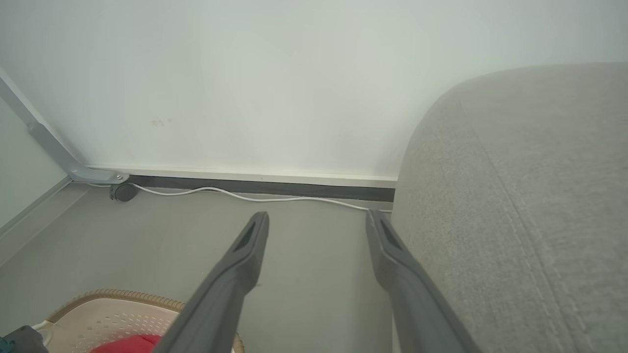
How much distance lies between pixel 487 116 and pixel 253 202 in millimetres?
572

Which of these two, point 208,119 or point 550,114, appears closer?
point 550,114

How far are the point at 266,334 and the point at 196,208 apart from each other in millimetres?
412

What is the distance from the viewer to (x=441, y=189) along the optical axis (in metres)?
0.186

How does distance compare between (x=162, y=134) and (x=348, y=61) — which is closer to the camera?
(x=348, y=61)

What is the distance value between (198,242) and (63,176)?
54.7 cm

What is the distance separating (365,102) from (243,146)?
1.015 ft

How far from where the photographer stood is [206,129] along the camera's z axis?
0.577 m

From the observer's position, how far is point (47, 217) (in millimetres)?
694

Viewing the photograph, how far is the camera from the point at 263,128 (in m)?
0.544

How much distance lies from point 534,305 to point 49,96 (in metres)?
0.983

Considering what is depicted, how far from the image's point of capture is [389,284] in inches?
3.23

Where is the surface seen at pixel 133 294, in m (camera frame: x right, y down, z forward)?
(-0.237, 0.131, 0.310)

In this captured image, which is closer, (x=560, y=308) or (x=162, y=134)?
(x=560, y=308)

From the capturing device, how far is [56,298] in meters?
0.503

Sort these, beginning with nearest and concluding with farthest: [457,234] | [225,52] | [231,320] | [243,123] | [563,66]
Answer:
[231,320]
[457,234]
[563,66]
[225,52]
[243,123]

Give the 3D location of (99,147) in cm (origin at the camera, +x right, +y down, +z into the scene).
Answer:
(-64.2, -14.4, 70.5)

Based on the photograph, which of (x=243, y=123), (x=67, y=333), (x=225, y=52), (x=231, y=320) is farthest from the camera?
(x=243, y=123)

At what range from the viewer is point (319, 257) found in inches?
20.26

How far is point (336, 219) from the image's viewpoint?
0.588m

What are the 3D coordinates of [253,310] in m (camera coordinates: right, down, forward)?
(-0.111, 0.212, 0.444)

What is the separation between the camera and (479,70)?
0.381 metres

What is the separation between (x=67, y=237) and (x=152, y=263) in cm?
32.8
